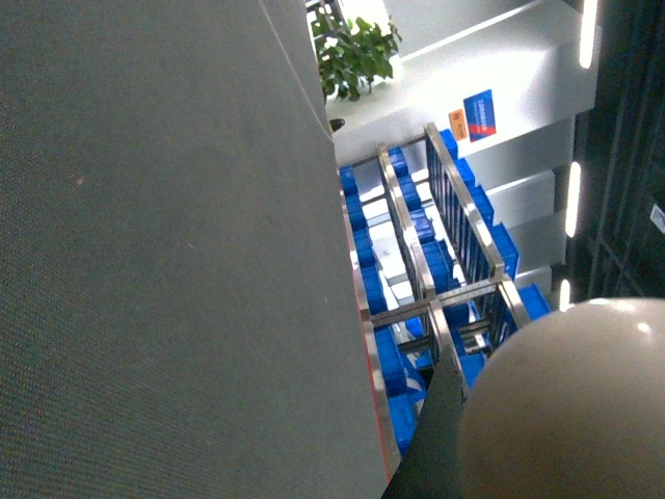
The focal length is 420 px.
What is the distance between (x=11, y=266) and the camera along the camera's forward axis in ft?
0.69

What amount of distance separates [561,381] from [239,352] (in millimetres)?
396

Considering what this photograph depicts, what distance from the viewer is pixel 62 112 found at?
0.29 metres

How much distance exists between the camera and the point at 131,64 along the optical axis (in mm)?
412

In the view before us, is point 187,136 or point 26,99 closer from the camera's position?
point 26,99

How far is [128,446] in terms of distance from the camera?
25.2 cm

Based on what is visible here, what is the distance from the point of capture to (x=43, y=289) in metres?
0.22

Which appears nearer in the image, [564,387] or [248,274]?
[564,387]

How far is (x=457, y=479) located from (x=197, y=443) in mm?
283

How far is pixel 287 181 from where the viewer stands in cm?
55.7

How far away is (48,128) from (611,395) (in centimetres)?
32.6

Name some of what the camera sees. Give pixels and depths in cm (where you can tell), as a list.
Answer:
- stainless-steel rack (432, 295)
- rounded beige tray handle (577, 404): 7.9 cm

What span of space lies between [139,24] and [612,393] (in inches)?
21.60

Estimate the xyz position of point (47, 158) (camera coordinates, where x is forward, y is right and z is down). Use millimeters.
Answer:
(247, -174, -60)

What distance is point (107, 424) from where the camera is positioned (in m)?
0.24

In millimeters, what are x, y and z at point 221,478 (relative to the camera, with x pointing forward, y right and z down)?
(331, -95, 174)

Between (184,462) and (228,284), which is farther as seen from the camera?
(228,284)

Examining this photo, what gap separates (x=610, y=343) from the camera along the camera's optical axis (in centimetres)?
8.3
